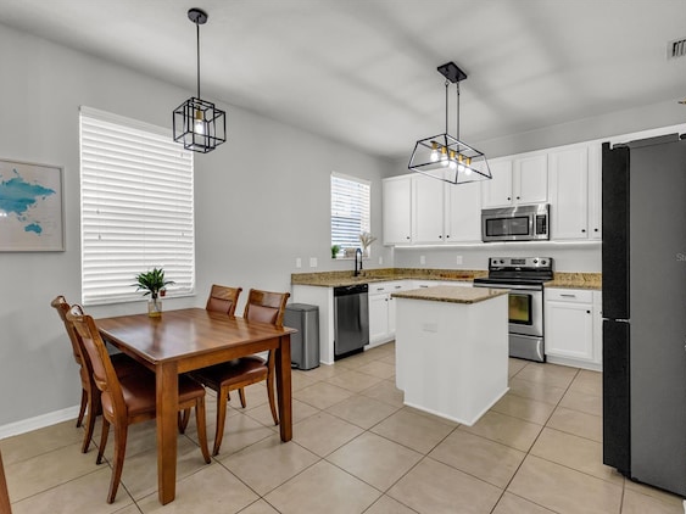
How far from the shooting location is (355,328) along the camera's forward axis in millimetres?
4461

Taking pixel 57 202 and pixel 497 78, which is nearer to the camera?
pixel 57 202

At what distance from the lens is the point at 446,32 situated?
2.68 metres

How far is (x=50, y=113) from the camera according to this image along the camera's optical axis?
2.69 m

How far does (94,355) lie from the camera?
188 centimetres

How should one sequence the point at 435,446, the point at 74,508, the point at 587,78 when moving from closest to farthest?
1. the point at 74,508
2. the point at 435,446
3. the point at 587,78

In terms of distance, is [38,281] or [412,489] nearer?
[412,489]

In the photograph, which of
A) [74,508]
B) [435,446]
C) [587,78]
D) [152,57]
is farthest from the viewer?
[587,78]

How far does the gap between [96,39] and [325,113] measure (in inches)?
86.7

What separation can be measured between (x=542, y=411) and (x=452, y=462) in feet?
3.84

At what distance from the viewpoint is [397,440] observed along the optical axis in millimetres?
2518

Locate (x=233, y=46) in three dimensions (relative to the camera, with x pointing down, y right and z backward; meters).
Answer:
(-1.59, -0.83, -2.80)

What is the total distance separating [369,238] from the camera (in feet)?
18.8

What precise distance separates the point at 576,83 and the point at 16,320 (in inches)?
197

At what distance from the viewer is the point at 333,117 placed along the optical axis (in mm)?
4292

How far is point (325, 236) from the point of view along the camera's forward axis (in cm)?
504

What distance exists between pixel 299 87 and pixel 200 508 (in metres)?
3.31

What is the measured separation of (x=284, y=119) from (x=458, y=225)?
269 cm

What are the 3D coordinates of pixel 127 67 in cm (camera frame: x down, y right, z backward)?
(-159, -181, -308)

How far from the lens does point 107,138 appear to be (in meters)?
3.00

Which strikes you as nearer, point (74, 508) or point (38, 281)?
point (74, 508)

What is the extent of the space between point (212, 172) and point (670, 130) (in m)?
4.60

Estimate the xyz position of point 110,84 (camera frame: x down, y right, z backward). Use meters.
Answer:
(-1.41, -1.90, -2.99)
